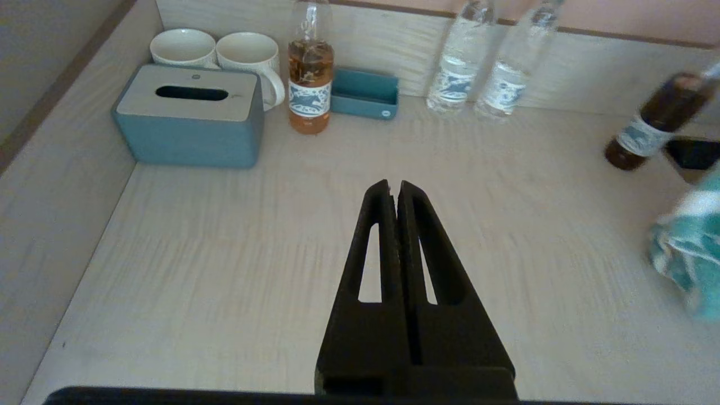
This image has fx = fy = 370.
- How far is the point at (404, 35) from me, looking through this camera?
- 58.8 cm
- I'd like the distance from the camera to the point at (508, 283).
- 47.1 cm
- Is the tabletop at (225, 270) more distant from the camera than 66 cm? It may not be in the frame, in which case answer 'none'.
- nope
